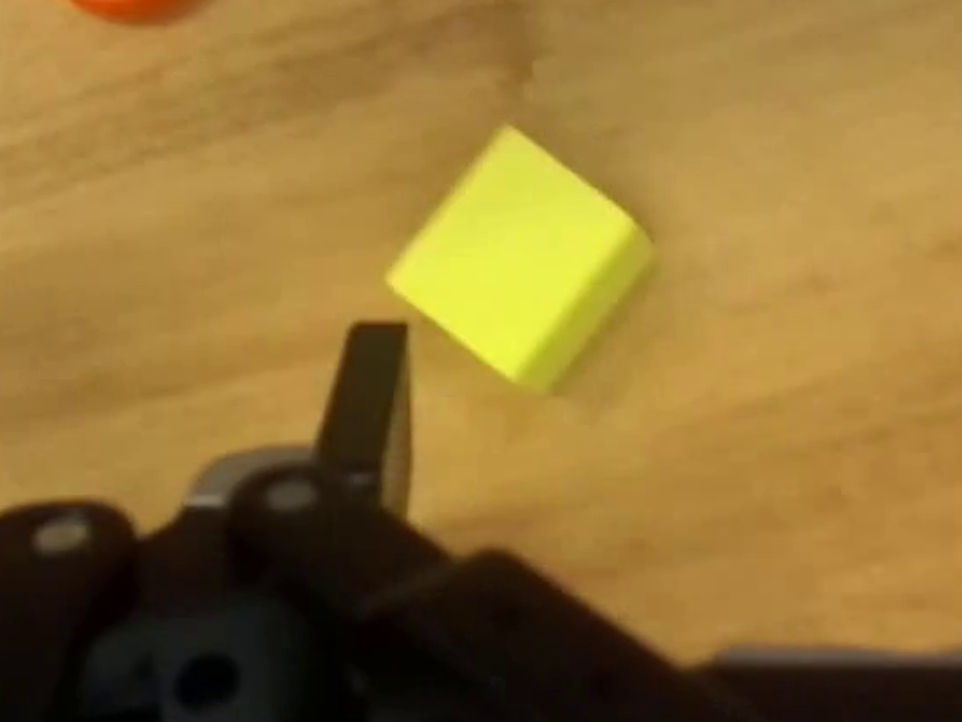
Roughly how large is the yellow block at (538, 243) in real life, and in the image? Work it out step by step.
Actual span ≈ 3.4 cm
Edges: (459, 343), (588, 182)
Apparent span = √((588 - 459)² + (343 - 182)²) = 206 px
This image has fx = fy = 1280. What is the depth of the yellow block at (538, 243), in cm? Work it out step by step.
Distance = focal length × actual span / apparent span = 1280 × 3.4 / 206 = 21.1 cm
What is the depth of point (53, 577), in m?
0.101
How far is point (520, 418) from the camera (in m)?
0.240
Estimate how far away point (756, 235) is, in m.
0.239
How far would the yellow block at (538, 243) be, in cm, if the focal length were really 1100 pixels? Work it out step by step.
Distance = focal length × actual span / apparent span = 1100 × 3.4 / 206 = 18.2 cm
